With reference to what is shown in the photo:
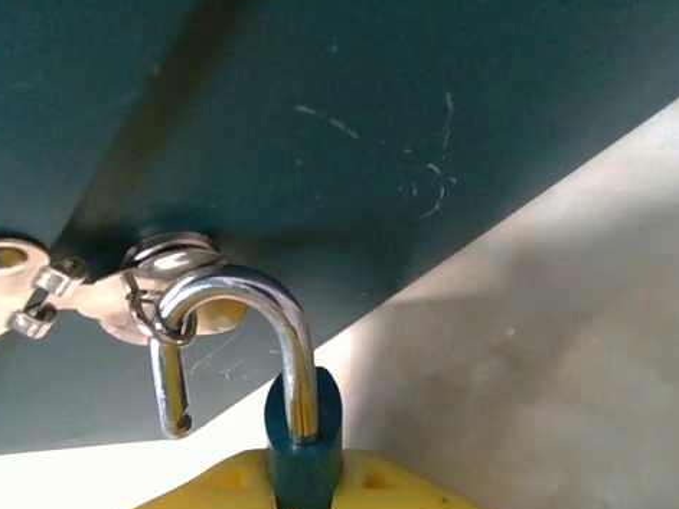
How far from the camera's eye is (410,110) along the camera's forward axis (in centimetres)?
6.2

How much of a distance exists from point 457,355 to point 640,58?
0.157 feet

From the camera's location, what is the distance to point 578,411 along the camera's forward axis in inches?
3.00

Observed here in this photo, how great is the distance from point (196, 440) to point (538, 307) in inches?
3.87

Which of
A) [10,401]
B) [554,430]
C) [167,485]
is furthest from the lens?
[167,485]

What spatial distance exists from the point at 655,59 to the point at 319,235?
4.4cm

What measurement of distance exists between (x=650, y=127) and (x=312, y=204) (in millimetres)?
44

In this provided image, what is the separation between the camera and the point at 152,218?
6.4 cm

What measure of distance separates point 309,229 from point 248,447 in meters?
0.072

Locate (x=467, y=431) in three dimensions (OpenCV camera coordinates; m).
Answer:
(0.020, 0.027, 0.088)

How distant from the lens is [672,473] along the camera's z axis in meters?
0.068

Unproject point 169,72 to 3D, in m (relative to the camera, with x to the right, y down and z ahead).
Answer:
(-0.015, -0.016, 0.048)

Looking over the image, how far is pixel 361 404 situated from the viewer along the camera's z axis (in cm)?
10.4

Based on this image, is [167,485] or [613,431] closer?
[613,431]

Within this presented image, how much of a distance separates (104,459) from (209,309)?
139 mm

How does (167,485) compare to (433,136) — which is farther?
(167,485)

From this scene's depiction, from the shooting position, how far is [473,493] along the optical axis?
0.085 m

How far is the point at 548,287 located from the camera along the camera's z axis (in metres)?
0.082

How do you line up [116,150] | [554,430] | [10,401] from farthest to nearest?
[10,401] → [554,430] → [116,150]

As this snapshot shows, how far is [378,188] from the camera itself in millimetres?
72

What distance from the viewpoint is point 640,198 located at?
75 mm

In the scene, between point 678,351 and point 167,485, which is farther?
point 167,485

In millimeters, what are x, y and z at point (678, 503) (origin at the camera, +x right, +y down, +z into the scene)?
(39, 29, 67)
